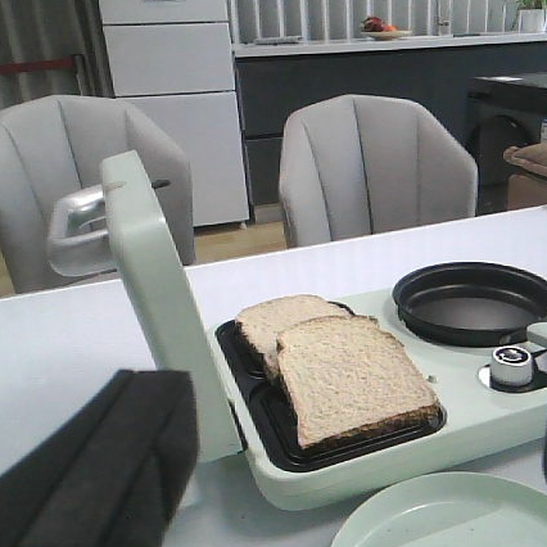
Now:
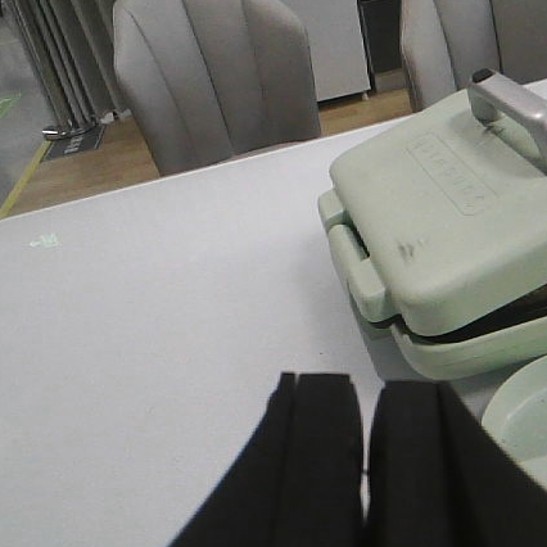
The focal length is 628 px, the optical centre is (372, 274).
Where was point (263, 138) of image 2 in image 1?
hidden
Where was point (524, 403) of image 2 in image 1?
[370, 533]
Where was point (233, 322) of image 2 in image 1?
hidden
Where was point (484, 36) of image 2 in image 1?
[356, 185]
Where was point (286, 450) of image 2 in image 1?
on the gripper
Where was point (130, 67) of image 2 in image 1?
out of view
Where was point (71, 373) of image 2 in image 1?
out of view
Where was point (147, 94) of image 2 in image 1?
[12, 208]
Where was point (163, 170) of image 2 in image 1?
[19, 286]
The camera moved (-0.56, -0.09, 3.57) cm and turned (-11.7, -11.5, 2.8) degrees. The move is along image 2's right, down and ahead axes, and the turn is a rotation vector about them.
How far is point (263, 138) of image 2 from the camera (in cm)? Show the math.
Match in image 1: hidden, so can't triangulate
Estimated depth ≈ 176.7 cm
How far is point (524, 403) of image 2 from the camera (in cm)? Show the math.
Match in image 1: (370, 533)
Lens distortion: small
Corrected for the turn = (370, 533) rotated by (11.7, 11.5, -2.8) degrees = (504, 393)
Parallax in x = 504 - 524 = -20 px
Pixels from centre = 504 - 372 = 132 px
Depth = (focal length × move right - pixels from centre × move ahead) / parallax = (628 × (-0.56) - 132 × 3.57) / (-20) = (-351.68 - 471.24) / (-20) = -822.92 / (-20) = 41.1 cm
